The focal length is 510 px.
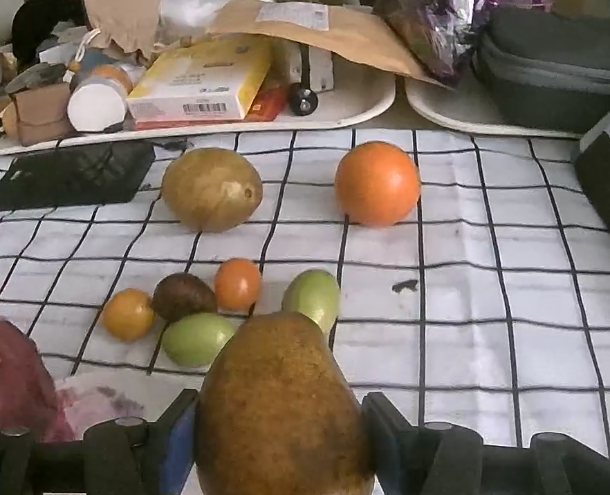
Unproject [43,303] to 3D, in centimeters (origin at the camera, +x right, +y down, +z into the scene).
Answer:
(-17.0, 3.5, 30.7)

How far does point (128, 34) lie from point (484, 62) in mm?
319

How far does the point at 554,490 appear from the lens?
66 mm

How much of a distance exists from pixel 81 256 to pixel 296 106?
0.212 meters

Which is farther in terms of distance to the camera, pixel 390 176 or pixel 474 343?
pixel 390 176

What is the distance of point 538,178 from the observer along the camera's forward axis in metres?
0.341

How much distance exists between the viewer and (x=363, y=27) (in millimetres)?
417

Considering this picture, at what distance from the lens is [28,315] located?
0.300 meters

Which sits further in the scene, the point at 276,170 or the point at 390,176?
the point at 276,170

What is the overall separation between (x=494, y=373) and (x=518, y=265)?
0.077 metres

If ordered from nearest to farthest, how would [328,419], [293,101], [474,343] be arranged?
[328,419], [474,343], [293,101]

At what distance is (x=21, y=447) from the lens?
0.076 metres

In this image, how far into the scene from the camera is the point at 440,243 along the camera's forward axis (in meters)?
0.304

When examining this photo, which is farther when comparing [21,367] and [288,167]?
[288,167]

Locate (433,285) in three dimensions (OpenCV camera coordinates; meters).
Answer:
(0.072, 0.021, 0.282)

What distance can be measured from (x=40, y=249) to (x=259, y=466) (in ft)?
0.988

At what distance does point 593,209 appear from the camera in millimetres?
314

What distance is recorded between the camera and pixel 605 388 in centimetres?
22.1

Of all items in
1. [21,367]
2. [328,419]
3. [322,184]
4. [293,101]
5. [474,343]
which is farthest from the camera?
[293,101]

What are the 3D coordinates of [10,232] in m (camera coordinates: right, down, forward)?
(-0.232, -0.015, 0.364)

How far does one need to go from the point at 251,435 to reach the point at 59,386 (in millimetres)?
147

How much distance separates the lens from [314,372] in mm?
133

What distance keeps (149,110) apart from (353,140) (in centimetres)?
18.5
